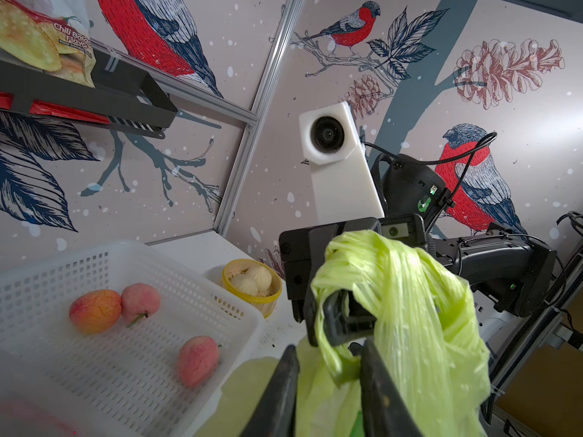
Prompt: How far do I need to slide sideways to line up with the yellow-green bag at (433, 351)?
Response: Right by 4.2 centimeters

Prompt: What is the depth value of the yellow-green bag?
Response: 9.7 centimeters

